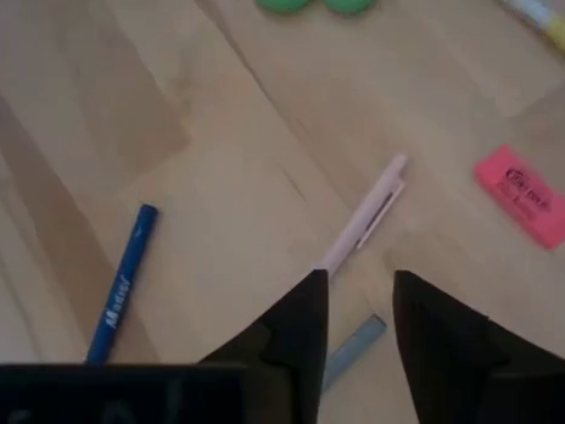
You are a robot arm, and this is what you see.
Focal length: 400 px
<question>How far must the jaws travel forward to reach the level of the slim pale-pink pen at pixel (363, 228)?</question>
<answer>Moving straight along its axis, the tool tip reaches the level of the slim pale-pink pen at pixel (363, 228) after 3.1in.</answer>
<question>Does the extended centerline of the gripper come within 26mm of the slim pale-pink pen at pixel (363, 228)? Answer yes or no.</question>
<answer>Yes.</answer>
